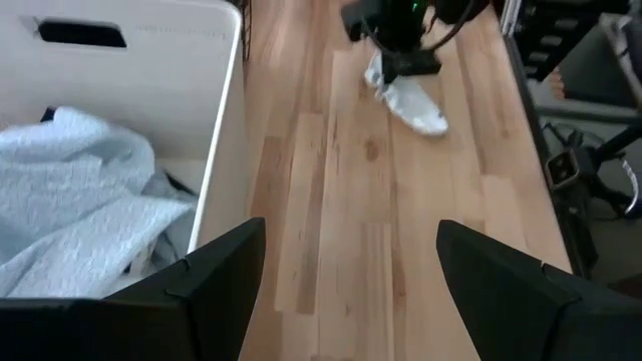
Query: Is it point [51, 205] or point [382, 206] that's closer to the camera?
[a] point [382, 206]
[b] point [51, 205]
Result: [b]
Query: Is point [292, 273] at a shallower depth than point [98, 257]?
[a] No
[b] Yes
Result: [a]
Query: Where along the depth axis is point [211, 222], counting from the camera?
[a] 200 mm
[b] 1716 mm
[c] 838 mm
[d] 409 mm
Result: [a]
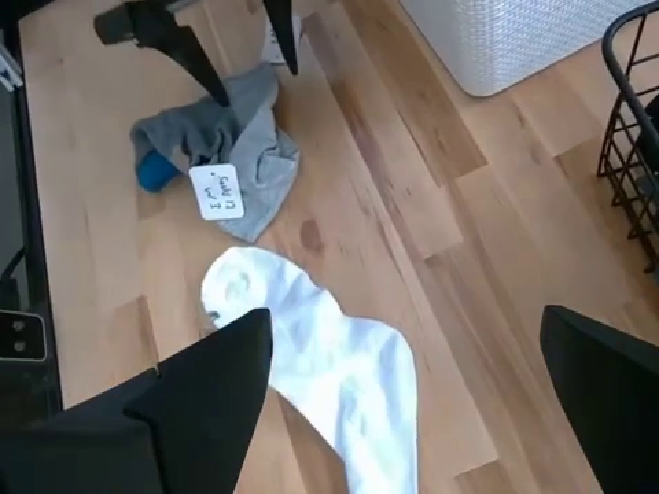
Query: Is it point [267, 81] or point [639, 472] that's closer to the camera?
[a] point [267, 81]
[b] point [639, 472]
Result: [b]
Query: Is point [213, 389] at a shallower depth than point [438, 357]?
[a] Yes
[b] No
Result: [a]
Query: Where along the depth axis is point [492, 165], counting from the camera?
[a] 344 mm
[b] 534 mm
[c] 222 mm
Result: [a]
